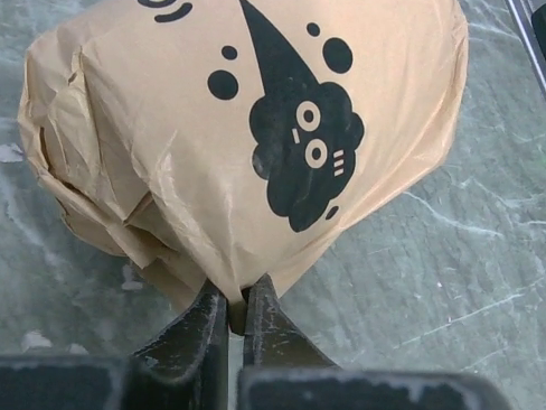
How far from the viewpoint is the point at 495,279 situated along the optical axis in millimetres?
238

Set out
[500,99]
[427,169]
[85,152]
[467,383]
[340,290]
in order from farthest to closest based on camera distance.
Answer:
1. [500,99]
2. [340,290]
3. [427,169]
4. [85,152]
5. [467,383]

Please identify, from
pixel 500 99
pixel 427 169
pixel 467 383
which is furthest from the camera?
pixel 500 99

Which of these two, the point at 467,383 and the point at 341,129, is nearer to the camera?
the point at 467,383

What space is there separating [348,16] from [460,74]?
0.161 ft

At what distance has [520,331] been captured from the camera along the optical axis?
23.3 cm

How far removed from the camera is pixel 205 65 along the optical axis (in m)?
0.109

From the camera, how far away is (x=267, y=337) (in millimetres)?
89

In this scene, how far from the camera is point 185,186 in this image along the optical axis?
10.5 centimetres

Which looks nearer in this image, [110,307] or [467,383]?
[467,383]

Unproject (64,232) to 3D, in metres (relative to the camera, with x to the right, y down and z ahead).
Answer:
(-0.086, 0.011, 0.177)

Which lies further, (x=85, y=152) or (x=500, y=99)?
(x=500, y=99)

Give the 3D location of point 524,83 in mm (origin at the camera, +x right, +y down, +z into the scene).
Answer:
(166, -80, 296)

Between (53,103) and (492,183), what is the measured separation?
0.782 feet

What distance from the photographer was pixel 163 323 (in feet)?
0.583

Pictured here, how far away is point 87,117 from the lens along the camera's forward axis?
10.7 centimetres

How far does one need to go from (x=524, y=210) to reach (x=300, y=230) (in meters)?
0.197

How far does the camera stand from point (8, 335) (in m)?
0.159

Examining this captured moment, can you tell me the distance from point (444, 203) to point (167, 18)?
185mm

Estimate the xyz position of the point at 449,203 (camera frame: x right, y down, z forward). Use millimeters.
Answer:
(97, -1, 244)

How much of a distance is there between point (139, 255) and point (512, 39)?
29.9 centimetres

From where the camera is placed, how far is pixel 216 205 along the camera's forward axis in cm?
10.6

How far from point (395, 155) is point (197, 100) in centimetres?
6.7
